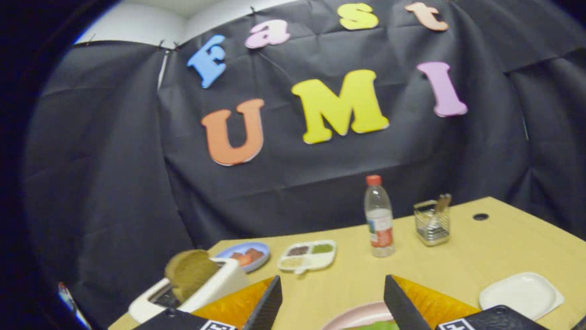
[request] Need the closer of the blue plate at 246,255 and the white toaster at 221,283 to the camera.
[reply] The nearer one is the white toaster.
[request] Which one is closer up, pixel 317,277 or the white divided dish at 306,255?
[reply] Pixel 317,277 is nearer the lens.
[request] What distance separates pixel 272,163 from the camera? In mm, please.
[reply] It's roughly 917 millimeters from the lens.
[request] What's the camera's distance to pixel 434,272? In mm, please.
[reply] Around 306 millimeters.
[request] For this image, determine the depth of pixel 257,78. In mm, please.
[reply] Estimated at 942 millimeters.
[request] Pick the farther one: pixel 374,60 or pixel 175,186.
[reply] Pixel 175,186, by depth.
[request] Estimate depth: pixel 198,53. In mm, please.
[reply] 997 millimeters from the camera.
